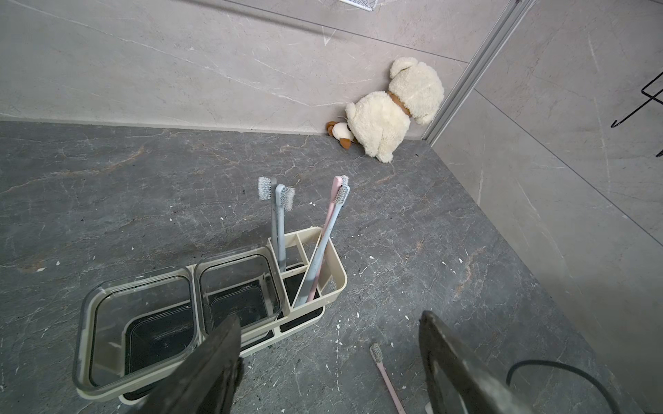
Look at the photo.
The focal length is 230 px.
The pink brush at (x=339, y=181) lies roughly 7.0 inches from the fingertips.
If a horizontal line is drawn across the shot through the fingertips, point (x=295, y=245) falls above it.
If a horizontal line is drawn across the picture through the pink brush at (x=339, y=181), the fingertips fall below it.
